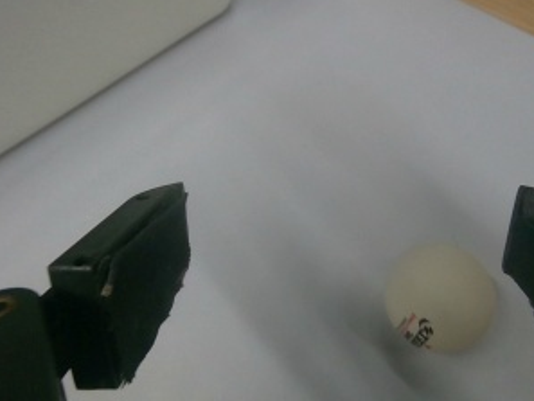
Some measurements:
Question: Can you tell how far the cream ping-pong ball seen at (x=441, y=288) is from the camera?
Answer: Approx. 133mm.

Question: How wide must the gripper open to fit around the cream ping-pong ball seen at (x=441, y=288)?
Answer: Approx. 37mm.

